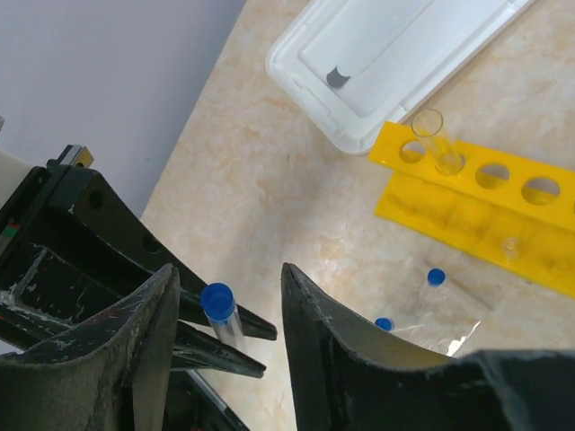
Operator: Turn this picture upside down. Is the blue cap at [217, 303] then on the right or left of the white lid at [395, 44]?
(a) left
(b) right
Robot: (b)
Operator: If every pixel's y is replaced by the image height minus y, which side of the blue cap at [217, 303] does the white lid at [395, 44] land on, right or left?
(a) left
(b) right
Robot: (b)
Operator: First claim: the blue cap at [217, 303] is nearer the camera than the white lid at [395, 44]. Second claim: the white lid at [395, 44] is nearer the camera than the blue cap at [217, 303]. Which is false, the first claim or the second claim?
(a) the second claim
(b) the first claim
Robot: (a)
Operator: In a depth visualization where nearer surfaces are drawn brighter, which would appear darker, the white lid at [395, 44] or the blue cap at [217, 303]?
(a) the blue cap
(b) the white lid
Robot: (b)
